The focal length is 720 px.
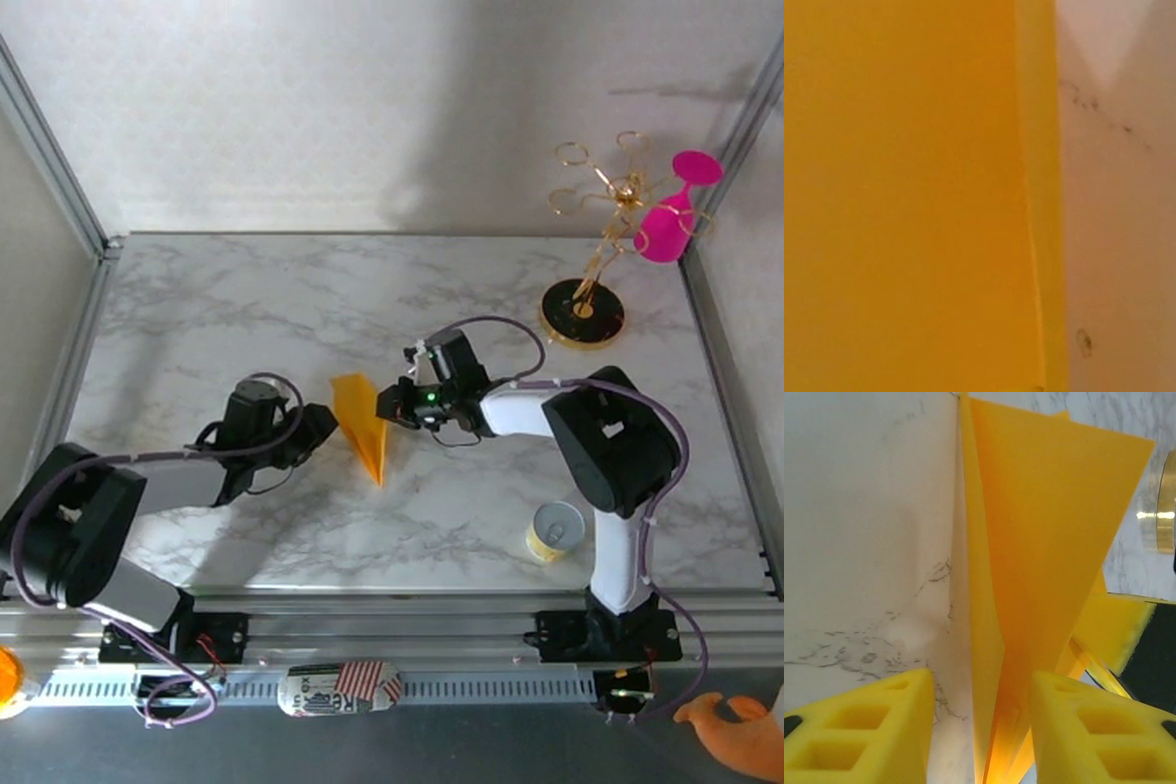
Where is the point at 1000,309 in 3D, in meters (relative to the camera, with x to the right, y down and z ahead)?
(0.004, 0.021, 0.133)

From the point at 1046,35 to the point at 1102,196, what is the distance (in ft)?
0.10

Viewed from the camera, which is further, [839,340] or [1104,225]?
[839,340]

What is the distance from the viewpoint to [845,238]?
0.14 m

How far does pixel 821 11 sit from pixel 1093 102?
0.05 metres

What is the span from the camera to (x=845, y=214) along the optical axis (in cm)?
14.1

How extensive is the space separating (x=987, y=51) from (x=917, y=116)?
18mm

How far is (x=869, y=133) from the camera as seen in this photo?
13.5cm

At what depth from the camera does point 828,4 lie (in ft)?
0.43

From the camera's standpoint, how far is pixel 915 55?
0.13m

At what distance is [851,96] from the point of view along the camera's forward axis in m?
0.14

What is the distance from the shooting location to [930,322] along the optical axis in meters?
0.14

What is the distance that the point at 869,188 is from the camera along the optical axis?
0.14m

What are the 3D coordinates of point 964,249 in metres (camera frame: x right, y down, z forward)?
(-0.003, 0.010, 0.133)

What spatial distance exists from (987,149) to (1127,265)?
32 millimetres

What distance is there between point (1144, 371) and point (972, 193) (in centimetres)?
4.3

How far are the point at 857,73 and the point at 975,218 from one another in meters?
0.04

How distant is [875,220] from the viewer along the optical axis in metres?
0.14

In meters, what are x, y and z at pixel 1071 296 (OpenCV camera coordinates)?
(0.017, 0.019, 0.135)
